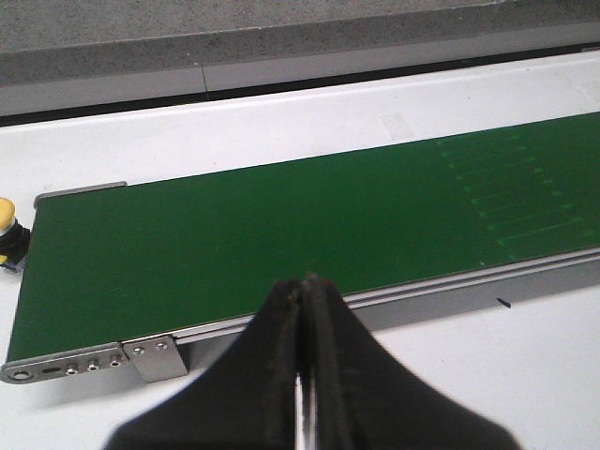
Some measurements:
- Pick the farther one: the surface at 397,351 or the surface at 293,403.
- the surface at 397,351
- Pick the farther one: the surface at 164,131 or the surface at 389,240.
- the surface at 164,131
- The surface at 293,403 and the surface at 397,351: distance?
- approx. 32.5 centimetres
- How far does the surface at 330,243 lie from the point of view of this shot?
- approx. 37.2 centimetres
- Could you tell me how far apart the surface at 164,131 and the surface at 378,312 really are?
- approx. 33.7 centimetres
- The surface at 378,312 is how far from the camera?
- approx. 40.7 centimetres
- Work out how far the surface at 449,170 is from the camera's viewpoint.
- approx. 42.3 centimetres
